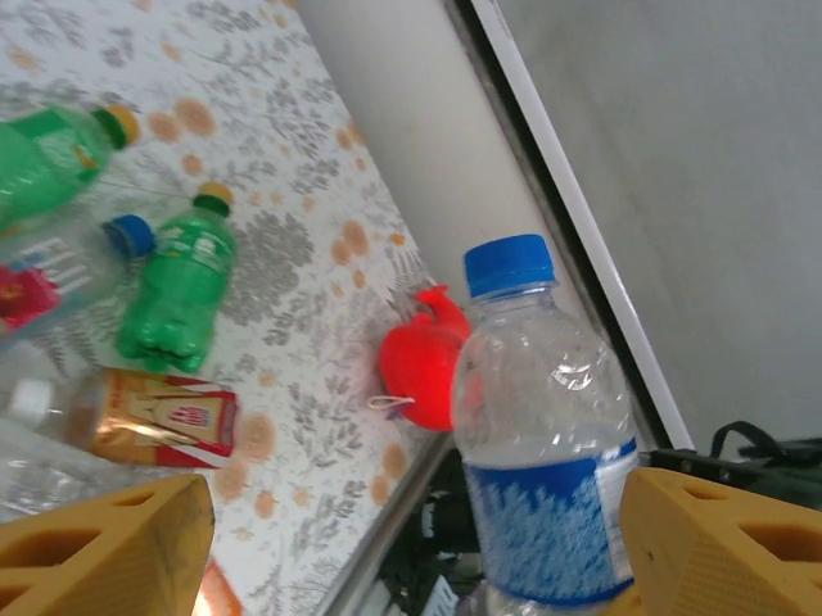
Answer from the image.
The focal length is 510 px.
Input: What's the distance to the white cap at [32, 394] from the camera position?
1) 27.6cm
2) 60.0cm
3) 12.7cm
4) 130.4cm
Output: 1
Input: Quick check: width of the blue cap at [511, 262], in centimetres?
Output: 1.8cm
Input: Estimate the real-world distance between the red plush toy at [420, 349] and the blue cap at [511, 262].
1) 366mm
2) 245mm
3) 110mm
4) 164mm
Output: 1
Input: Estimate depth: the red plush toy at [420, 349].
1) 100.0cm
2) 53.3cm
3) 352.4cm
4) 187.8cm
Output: 2
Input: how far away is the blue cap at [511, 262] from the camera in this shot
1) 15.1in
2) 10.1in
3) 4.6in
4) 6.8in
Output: 4
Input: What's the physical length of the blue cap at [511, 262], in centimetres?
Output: 3.1cm
